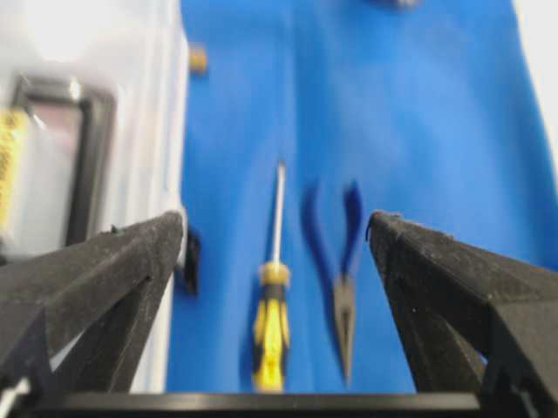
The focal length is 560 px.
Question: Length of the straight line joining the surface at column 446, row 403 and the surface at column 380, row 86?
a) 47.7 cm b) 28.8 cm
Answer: a

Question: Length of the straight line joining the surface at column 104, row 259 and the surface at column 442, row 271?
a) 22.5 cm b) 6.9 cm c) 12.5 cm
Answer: b

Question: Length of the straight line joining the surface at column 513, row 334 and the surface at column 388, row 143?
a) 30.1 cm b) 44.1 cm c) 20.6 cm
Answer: b

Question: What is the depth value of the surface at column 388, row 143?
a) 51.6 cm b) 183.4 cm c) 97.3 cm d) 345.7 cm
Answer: a

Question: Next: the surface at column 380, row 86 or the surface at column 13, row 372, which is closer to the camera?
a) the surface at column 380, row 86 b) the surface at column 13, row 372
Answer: b

